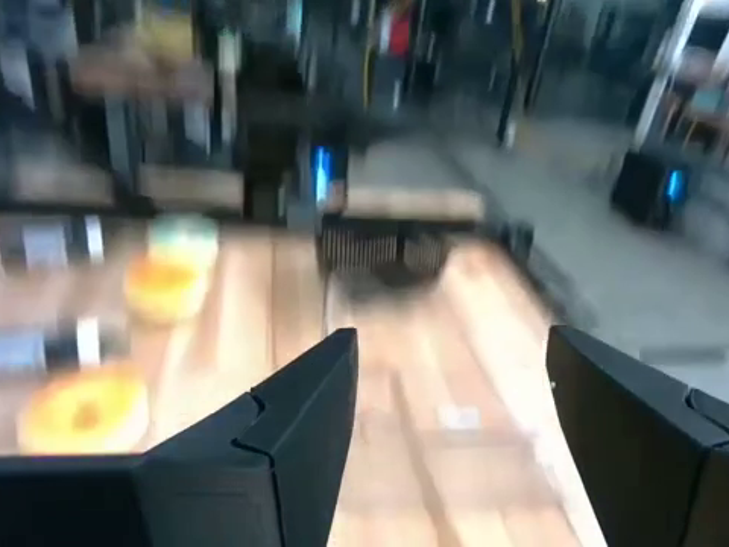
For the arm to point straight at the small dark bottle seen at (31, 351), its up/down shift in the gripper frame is 150 millimetres down.
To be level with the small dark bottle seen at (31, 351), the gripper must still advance 259 millimetres.
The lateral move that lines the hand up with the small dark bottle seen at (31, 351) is 333 millimetres left.
